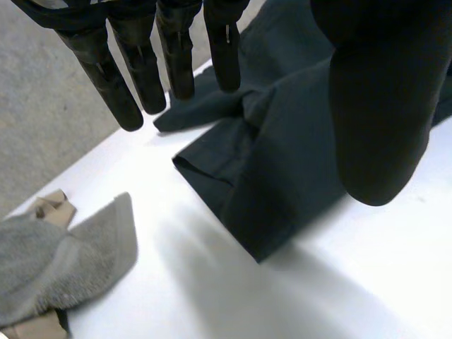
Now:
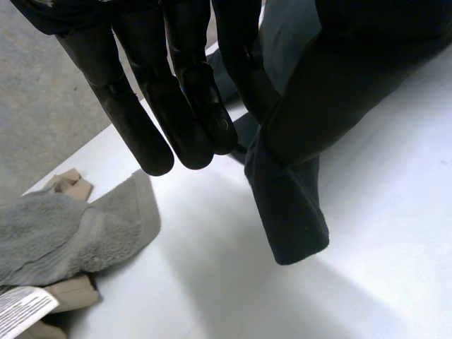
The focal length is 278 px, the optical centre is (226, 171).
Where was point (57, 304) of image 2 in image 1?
out of view
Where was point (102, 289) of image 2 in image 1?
[72, 326]
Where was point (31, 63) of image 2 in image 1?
[20, 83]
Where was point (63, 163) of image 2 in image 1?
[51, 183]
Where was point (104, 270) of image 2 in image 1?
[75, 306]
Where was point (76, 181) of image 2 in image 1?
[60, 203]
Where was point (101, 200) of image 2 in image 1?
[81, 226]
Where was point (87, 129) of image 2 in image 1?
[76, 148]
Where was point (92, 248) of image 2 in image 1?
[62, 283]
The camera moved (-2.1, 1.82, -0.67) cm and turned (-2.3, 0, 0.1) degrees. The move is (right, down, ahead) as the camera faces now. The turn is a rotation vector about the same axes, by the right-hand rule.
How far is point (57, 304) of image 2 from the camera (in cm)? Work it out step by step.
Same point in image 1: out of view, so can't triangulate
Depth ≈ 21.2 cm
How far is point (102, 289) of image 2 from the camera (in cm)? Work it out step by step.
Same point in image 1: (72, 326)
Lens distortion: small
Corrected for the turn = (72, 326) rotated by (2.3, 0, -0.1) degrees = (76, 312)
Parallax in x = 76 − 102 = -26 px
Pixels from centre = 76 − 226 = -150 px
Depth = (focal length × move right − pixels from centre × move ahead) / parallax = (278 × (-2.1) − (-150) × (-0.67)) / (-26) = (-583.8 − 100.5) / (-26) = -684.3 / (-26) = 26.3 cm
